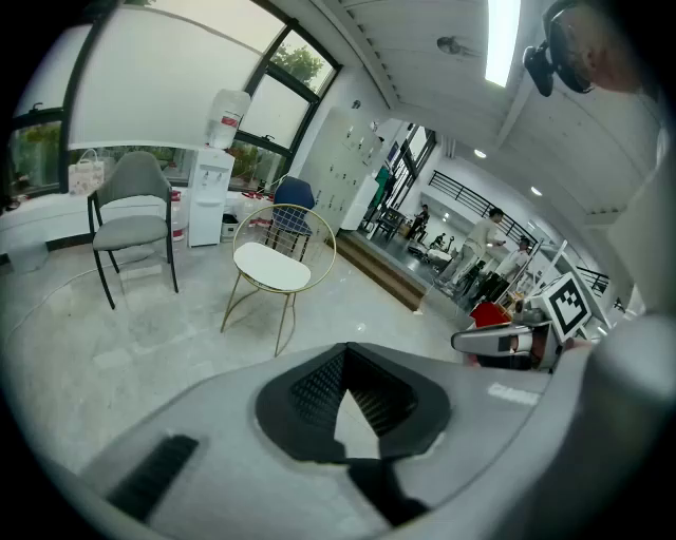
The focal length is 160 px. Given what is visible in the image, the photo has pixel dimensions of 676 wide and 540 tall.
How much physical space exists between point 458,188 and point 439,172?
3.642 ft

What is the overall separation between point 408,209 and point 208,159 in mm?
6797

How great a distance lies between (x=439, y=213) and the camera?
5.830 metres

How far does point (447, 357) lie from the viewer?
1559 mm

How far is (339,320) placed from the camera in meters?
1.352

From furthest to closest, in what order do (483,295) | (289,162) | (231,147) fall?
1. (483,295)
2. (289,162)
3. (231,147)

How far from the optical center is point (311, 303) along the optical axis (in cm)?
136.5

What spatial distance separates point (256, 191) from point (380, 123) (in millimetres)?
2593

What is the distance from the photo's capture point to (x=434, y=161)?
558.2 centimetres

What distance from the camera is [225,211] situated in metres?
1.471

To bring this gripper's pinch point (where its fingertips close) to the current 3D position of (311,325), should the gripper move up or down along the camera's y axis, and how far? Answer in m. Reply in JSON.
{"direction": "down", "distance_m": 0.386}

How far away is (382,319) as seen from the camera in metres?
1.650

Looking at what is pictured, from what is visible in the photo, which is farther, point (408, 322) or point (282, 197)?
point (408, 322)

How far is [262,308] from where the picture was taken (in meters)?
1.068

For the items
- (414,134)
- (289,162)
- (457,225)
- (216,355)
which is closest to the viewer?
(216,355)

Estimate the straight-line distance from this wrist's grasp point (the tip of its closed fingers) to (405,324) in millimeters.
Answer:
1893

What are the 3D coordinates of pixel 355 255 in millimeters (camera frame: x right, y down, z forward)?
(210, -197, 2527)

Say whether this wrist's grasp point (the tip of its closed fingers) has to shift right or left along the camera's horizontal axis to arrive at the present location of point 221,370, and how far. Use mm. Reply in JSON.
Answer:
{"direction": "left", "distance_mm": 620}

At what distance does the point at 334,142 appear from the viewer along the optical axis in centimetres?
159.4

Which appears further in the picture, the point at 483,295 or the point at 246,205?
the point at 483,295

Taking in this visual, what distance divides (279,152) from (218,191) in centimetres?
116.5

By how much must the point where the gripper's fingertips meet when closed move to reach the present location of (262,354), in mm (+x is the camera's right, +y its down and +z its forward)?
(-471, 453, 696)

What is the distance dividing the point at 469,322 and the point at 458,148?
23.415 feet

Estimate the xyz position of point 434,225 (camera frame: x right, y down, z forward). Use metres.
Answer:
(3.796, -1.771, 5.928)

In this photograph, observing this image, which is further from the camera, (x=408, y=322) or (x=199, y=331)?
(x=408, y=322)

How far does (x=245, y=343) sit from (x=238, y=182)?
1.935 metres

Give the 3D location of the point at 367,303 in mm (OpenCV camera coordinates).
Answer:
(281, 399, 1771)
